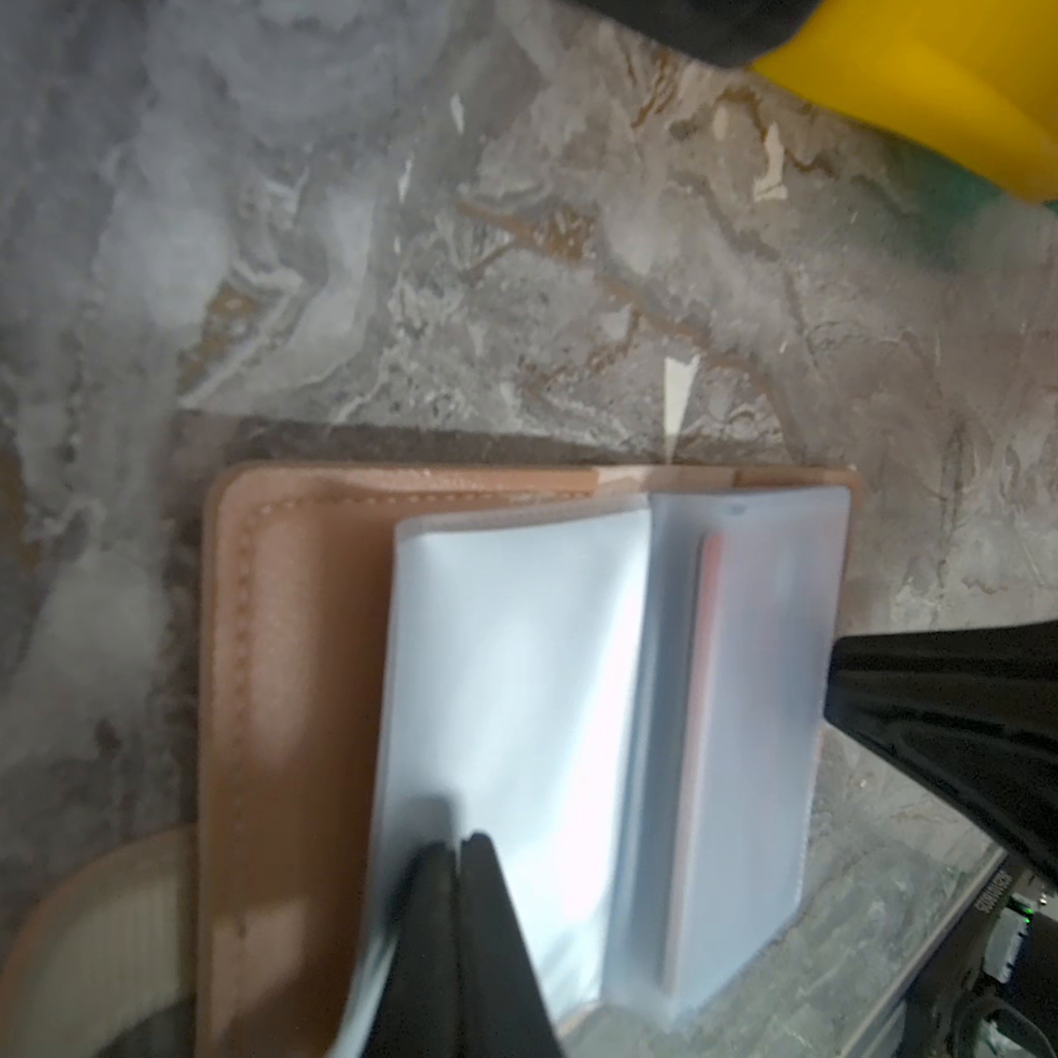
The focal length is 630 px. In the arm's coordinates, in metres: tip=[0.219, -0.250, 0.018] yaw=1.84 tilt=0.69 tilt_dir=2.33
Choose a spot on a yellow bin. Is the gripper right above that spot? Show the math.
Yellow bin: pixel (1029, 53)
Going straight down, the gripper lands at: (435, 845)
Error right in the image ~ 0.078 m
Error up in the image ~ 0.112 m
Image right, in the arm's axes = (cos(yaw), sin(yaw)) = (cos(1.84), sin(1.84)) = (-0.266, 0.964)
Image up, in the arm's axes = (-sin(yaw), cos(yaw)) = (-0.964, -0.266)
Move = error right * image right + error up * image up = 0.078 * (-0.266, 0.964) + 0.112 * (-0.964, -0.266) = (-0.129, 0.045) m
Target = tip + move = (0.219, -0.250) + (-0.129, 0.045) = (0.090, -0.205) m
Distance to move = sqrt((-0.129)**2 + 0.045**2) = 0.137 m
Lined up (within 0.02 m)? 0.137 >= 0.02, so no
